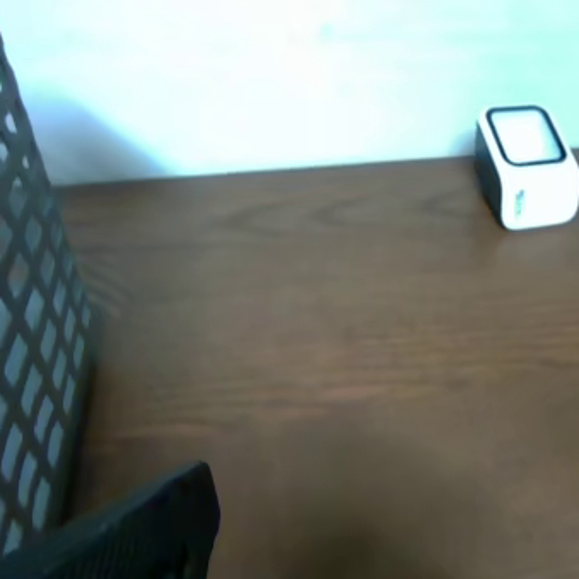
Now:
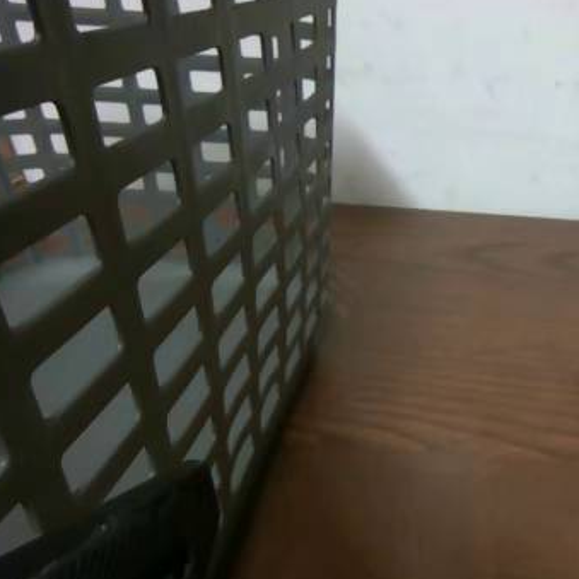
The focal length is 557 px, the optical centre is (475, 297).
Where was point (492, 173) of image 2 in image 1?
[246, 131]
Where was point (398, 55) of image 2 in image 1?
[106, 19]
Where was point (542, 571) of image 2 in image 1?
[327, 503]
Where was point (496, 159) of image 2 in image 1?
[246, 117]
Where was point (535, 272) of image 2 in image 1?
[303, 231]
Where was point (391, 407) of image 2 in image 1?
[182, 400]
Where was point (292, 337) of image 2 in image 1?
[59, 374]
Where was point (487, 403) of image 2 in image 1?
[270, 375]
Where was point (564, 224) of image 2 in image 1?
[328, 171]
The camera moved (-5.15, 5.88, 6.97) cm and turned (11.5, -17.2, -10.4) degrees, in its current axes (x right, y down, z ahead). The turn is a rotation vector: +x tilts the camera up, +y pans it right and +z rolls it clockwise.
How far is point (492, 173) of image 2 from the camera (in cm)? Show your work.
In image 1: (246, 131)
Lens distortion: small
Without the rotation = (246, 131) rotated by (-11.5, 17.2, 10.4) degrees = (450, 234)
Disparity in y = 234 - 173 = 61 px
Pixels from centre = 234 - 297 = -63 px
Depth = (focal length · move down - pixels from centre · move ahead) / disparity = (557 · 5.88 - (-63) · 6.97) / 61 = (3275.16 - (-439.11)) / 61 = 3714.27 / 61 = 60.9 cm
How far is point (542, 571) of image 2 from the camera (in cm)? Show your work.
In image 1: (327, 503)
Lens distortion: small
Without the rotation = (327, 503) rotated by (-11.5, 17.2, 10.4) degrees = (445, 611)
Disparity in x = 445 - 542 = -97 px
Pixels from centre = 445 - 475 = -30 px
Depth = (focal length · move right - pixels from centre · move ahead) / disparity = (557 · (-5.15) - (-30) · 6.97) / (-97) = (-2868.55 - (-209.1)) / (-97) = -2659.45 / (-97) = 27.4 cm
